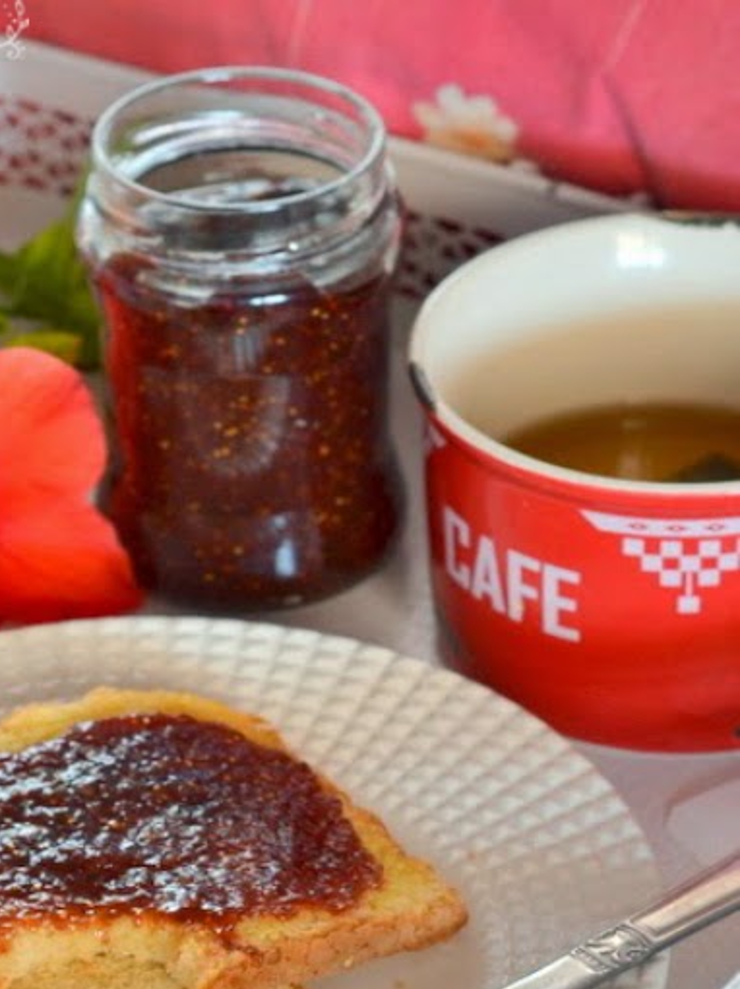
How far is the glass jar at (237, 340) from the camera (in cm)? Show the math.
Edges: (234, 67), (241, 613)
Physical span ~ 10.8 cm
Span in pixels = sqrt((241 - 234)**2 + (613 - 67)**2) = 546 px
Focal length ~ 4030 px
Distance = focal length * physical span / span in pixels = 4030 * 10.8 / 546 = 79.7 cm
